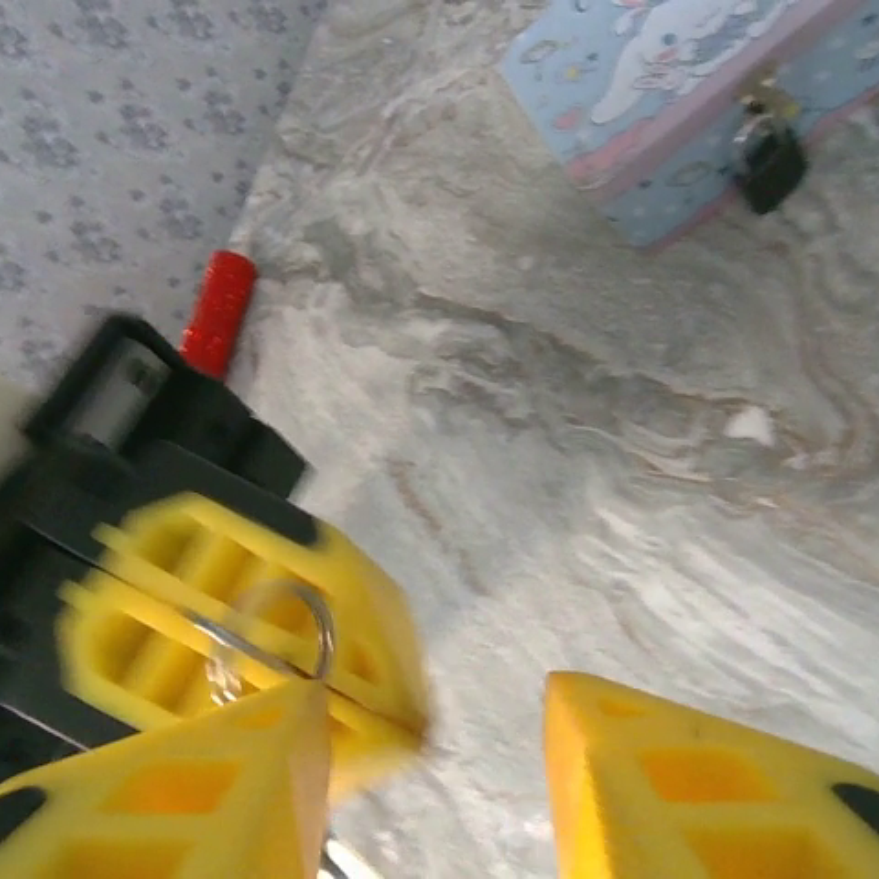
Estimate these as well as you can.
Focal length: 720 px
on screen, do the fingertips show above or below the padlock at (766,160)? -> The fingertips appear below the padlock at (766,160) in the photo.
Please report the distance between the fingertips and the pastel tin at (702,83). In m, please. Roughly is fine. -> The fingertips are 0.32 m from the pastel tin at (702,83).
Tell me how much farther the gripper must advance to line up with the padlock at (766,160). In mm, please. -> Roughly 291 mm ahead of the tips.
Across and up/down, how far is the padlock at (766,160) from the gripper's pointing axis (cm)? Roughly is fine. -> In the gripper's frame, pointing the fingers straight at the padlock at (766,160) calls for a shift of 16 cm right and 5 cm up.
